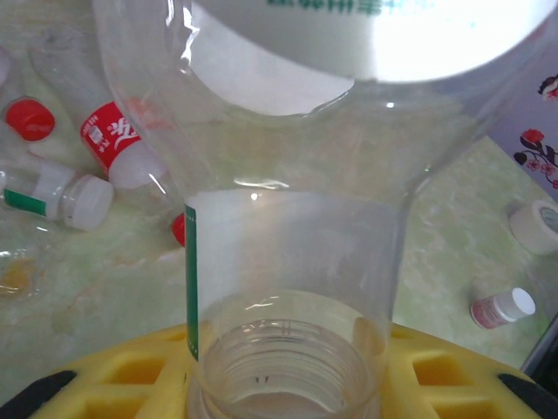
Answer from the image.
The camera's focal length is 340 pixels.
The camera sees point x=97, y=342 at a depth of 9 inches.
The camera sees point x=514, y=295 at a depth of 13 inches.
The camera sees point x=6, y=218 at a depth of 10 inches.
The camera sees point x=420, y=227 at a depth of 16 inches.
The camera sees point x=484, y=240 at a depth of 17 inches.
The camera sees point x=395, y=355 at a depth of 3 inches.
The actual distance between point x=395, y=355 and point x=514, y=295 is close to 13 inches.
